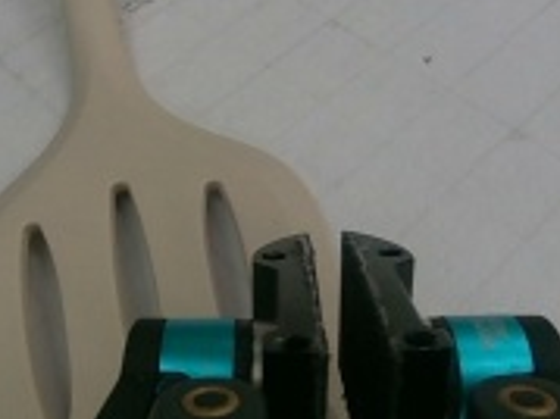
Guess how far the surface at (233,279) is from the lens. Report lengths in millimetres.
Approximately 135 mm
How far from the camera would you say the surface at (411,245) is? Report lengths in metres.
Approximately 0.145 m
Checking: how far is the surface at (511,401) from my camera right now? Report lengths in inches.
Approximately 2.7 in
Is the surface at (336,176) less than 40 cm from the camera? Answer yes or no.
Yes
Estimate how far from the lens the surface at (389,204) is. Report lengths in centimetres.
Approximately 15.1 cm
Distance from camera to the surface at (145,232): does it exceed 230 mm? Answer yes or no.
No
